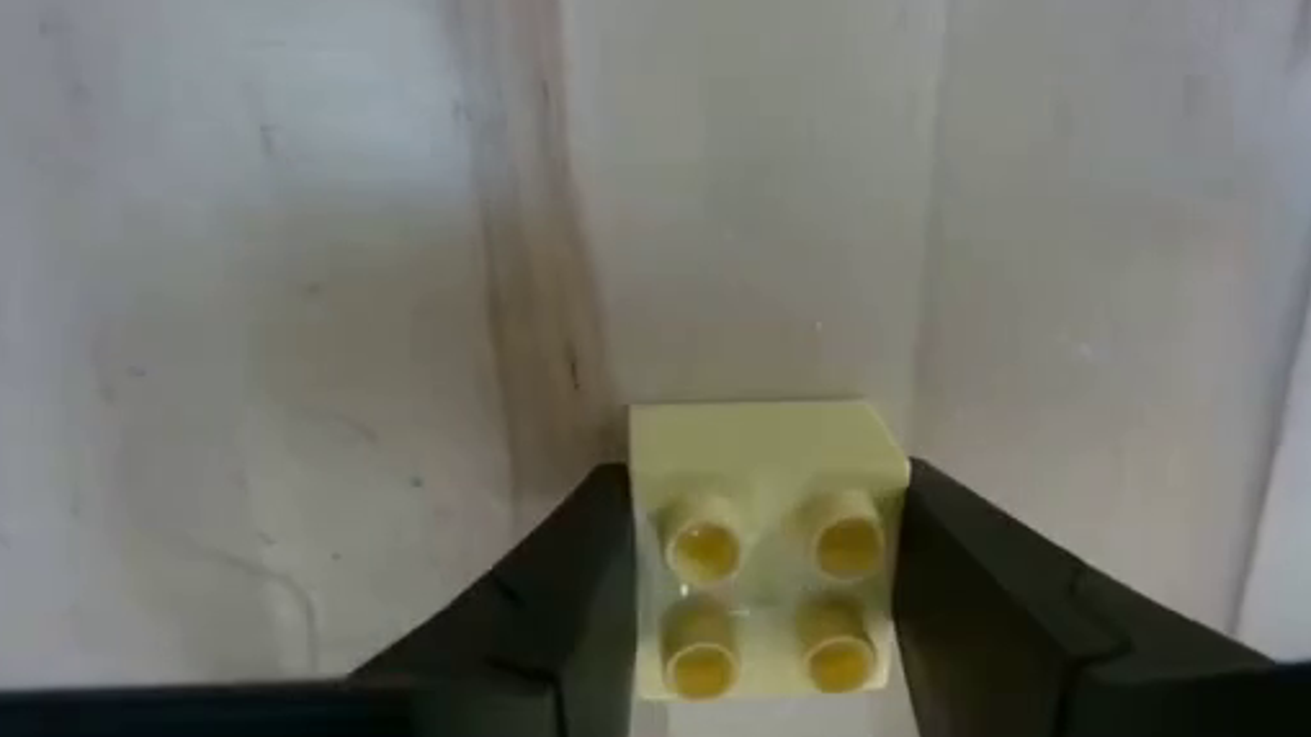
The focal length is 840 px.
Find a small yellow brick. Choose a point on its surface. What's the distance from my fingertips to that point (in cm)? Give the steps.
Where the fingertips would meet: pixel (773, 508), depth ≈ 10.9 cm
Small yellow brick: pixel (773, 542), depth ≈ 9.7 cm
Forward = object depth - fingertip depth = 9.7 - 10.9 = -1.2 cm
Right of the fingertips ≈ -0.1 cm
Down from the fingertips ≈ 0.2 cm
Distance = √(forward² + right² + down²) = √((-1.2)² + (-0.1)² + 0.2²) = 1.2 cm
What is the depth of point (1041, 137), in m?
0.110
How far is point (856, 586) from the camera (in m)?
0.100
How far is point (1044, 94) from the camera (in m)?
0.107
